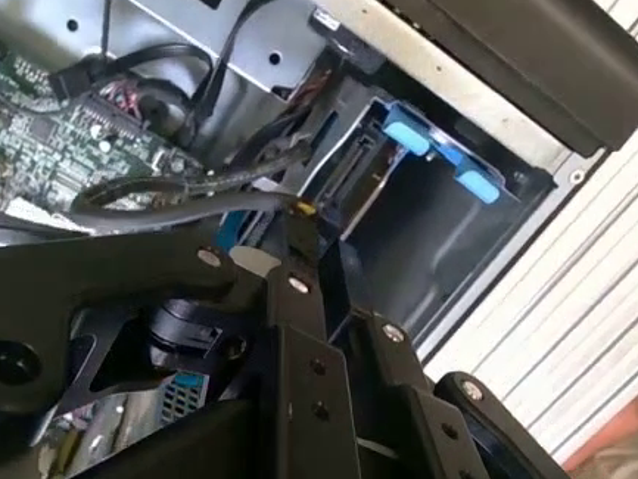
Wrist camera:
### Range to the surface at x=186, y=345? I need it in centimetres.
The distance from the camera to the surface at x=186, y=345 is 10.4 centimetres.

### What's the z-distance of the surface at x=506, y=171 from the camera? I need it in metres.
In this image, the depth of the surface at x=506, y=171 is roughly 0.213 metres.

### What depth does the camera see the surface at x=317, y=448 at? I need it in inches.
The surface at x=317, y=448 lies at roughly 2.9 inches from the camera.

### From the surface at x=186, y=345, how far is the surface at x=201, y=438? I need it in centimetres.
The straight-line distance between the surface at x=186, y=345 and the surface at x=201, y=438 is 3.1 centimetres.

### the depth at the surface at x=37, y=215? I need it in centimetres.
The surface at x=37, y=215 lies at roughly 32.6 centimetres from the camera.

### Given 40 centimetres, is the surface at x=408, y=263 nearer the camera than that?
Yes.

